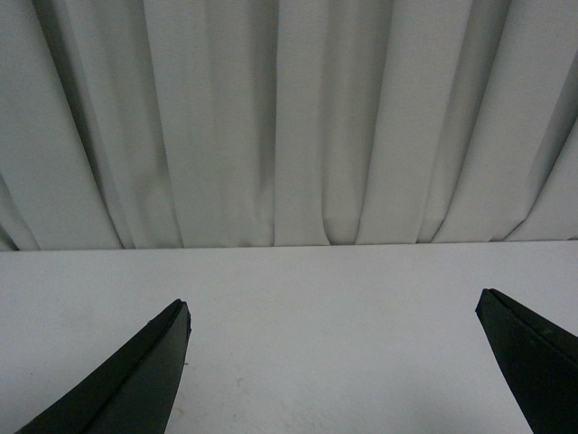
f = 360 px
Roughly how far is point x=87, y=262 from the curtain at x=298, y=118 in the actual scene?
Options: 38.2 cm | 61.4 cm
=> 38.2 cm
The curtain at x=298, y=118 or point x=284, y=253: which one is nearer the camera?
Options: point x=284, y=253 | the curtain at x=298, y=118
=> the curtain at x=298, y=118
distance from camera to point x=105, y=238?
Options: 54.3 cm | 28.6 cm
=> 54.3 cm
